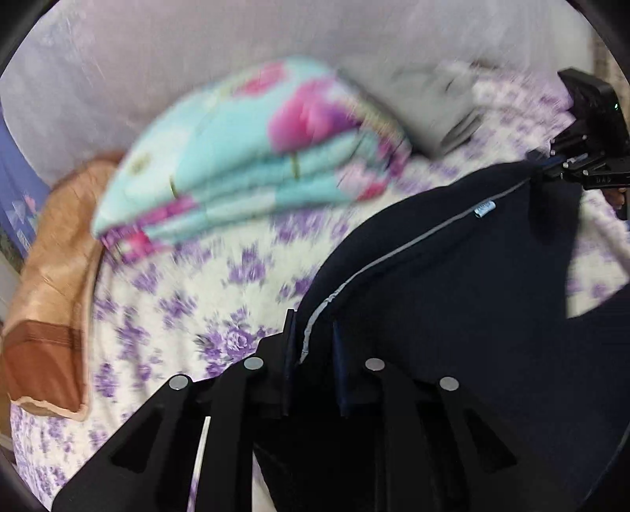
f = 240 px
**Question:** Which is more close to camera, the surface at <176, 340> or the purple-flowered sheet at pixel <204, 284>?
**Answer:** The surface at <176, 340>.

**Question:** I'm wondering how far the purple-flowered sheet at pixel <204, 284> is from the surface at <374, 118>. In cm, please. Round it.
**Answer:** Around 26 cm.

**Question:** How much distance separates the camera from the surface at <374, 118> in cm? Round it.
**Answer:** Around 23 cm.

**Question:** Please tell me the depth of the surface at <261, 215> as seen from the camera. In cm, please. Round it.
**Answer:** Around 28 cm.

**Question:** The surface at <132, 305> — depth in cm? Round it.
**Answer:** Around 22 cm.

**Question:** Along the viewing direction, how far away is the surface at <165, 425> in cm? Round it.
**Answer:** Around 5 cm.

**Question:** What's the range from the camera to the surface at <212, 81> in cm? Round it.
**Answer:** Around 43 cm.

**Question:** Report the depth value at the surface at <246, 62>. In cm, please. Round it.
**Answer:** Around 42 cm.

